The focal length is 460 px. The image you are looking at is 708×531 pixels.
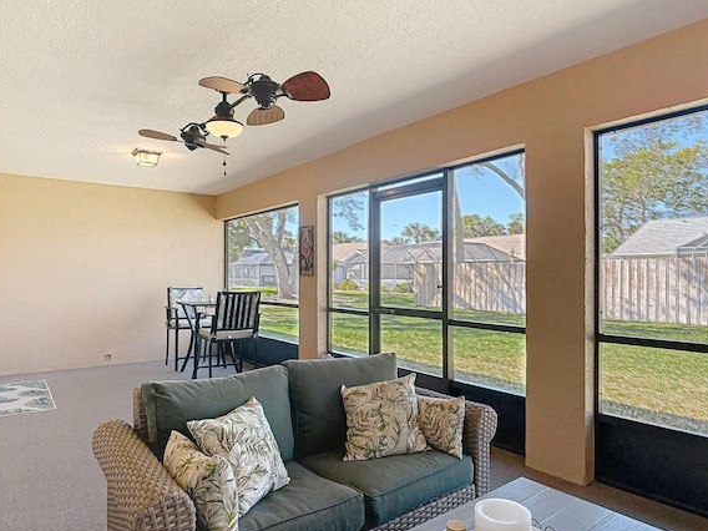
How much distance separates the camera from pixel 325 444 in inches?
89.3

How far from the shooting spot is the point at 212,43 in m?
2.63

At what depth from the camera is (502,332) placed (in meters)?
3.44

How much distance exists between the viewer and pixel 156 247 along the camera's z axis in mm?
7102

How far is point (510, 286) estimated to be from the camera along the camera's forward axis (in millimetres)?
3410

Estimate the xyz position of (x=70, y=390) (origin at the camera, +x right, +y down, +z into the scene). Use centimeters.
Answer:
(-313, 139, 521)

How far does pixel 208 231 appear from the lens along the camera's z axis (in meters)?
7.59

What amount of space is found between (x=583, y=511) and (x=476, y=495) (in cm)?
71

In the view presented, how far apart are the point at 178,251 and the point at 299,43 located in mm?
5352

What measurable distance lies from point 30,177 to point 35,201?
308 mm

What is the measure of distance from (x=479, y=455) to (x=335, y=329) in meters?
3.09

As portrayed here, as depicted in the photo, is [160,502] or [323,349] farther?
[323,349]

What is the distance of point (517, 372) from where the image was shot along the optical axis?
335 cm

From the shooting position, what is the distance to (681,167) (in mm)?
2561

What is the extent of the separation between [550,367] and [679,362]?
0.70m

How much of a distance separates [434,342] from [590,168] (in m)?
1.90

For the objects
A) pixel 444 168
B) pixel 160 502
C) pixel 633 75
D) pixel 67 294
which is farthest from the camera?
pixel 67 294

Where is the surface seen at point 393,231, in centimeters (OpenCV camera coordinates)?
(39, -33, 452)

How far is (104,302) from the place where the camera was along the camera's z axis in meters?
6.68

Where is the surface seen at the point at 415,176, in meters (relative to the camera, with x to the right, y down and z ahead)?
(0.57, -0.81, 4.22)

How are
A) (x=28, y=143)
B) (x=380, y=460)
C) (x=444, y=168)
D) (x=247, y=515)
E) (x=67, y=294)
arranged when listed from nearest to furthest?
(x=247, y=515)
(x=380, y=460)
(x=444, y=168)
(x=28, y=143)
(x=67, y=294)

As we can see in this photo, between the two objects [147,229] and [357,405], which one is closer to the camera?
[357,405]

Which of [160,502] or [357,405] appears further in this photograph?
[357,405]
